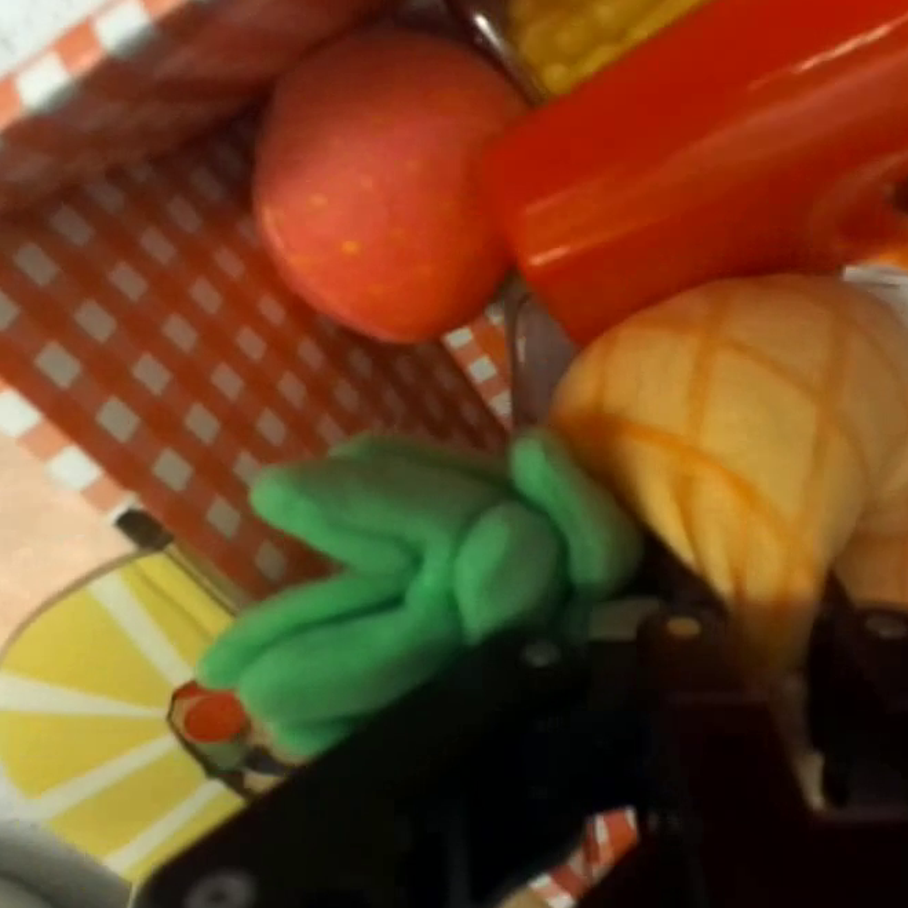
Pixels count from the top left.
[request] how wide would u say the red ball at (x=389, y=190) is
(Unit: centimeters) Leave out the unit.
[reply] 3.6
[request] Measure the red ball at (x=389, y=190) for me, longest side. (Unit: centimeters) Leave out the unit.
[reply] 5.1
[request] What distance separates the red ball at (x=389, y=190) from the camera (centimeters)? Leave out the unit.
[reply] 16.2
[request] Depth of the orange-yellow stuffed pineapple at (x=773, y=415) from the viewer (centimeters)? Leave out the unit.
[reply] 13.6
